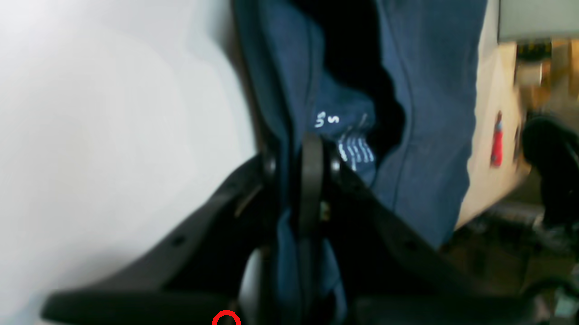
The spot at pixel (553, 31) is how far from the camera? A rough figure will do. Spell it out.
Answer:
Forty centimetres
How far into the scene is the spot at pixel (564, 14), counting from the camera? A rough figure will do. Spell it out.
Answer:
Thirty-nine centimetres
